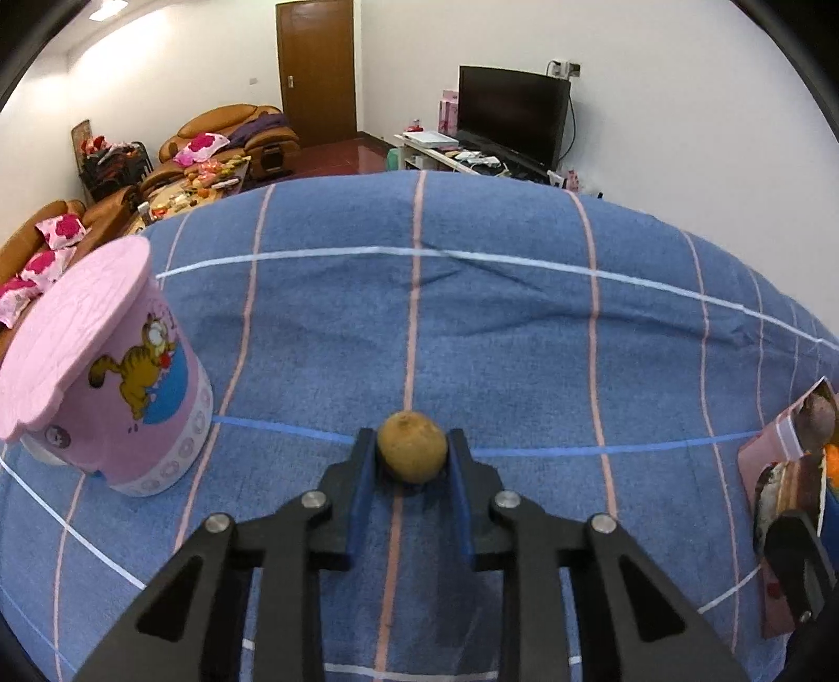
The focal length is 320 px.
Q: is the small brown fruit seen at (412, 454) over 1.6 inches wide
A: No.
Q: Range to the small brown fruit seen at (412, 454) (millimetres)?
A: 104 millimetres.
